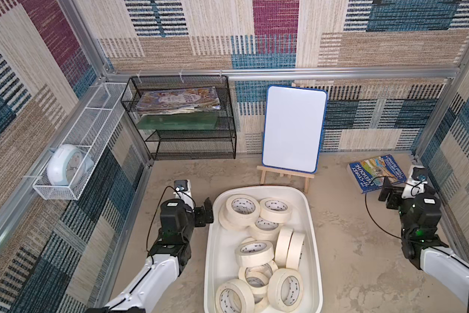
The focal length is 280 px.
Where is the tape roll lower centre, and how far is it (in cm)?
(258, 276), 85.5 cm
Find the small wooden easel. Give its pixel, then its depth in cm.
(307, 176), 105.7 cm
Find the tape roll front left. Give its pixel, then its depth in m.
(235, 297), 0.758 m
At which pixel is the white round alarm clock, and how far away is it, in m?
(66, 166), 0.631 m
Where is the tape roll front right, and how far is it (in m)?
(286, 286), 0.858 m
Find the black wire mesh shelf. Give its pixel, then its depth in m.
(192, 117), 1.060 m
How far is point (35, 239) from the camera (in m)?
0.677
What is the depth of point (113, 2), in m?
0.798
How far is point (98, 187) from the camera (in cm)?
92.8
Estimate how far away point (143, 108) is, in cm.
78.4
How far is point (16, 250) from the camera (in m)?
0.630
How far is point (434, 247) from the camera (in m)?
0.624
